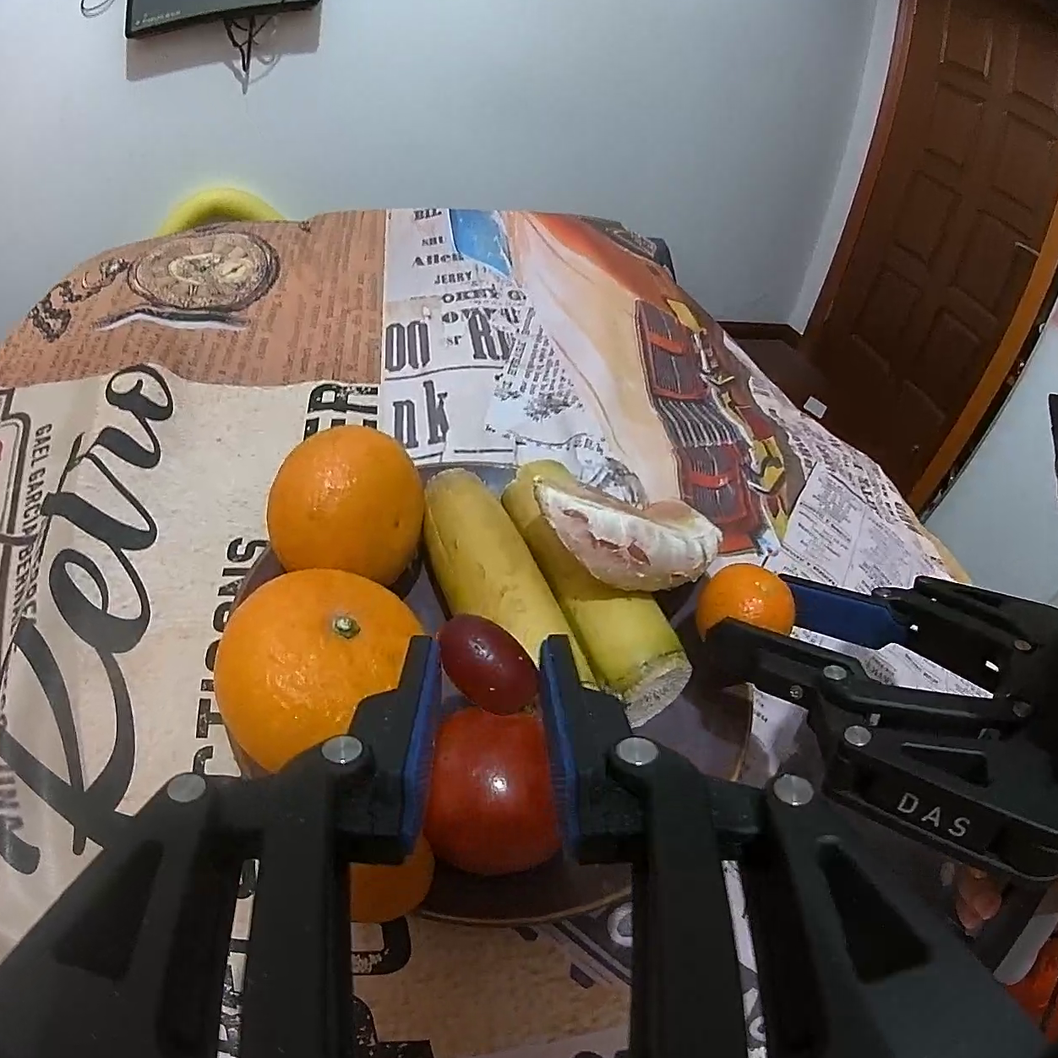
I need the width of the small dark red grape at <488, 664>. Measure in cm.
1.9 centimeters
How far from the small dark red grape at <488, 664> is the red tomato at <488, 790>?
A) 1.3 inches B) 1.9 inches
A
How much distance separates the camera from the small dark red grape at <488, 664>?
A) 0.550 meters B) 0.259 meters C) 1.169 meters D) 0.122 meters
D
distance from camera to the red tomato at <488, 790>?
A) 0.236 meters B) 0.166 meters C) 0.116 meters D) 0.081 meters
C
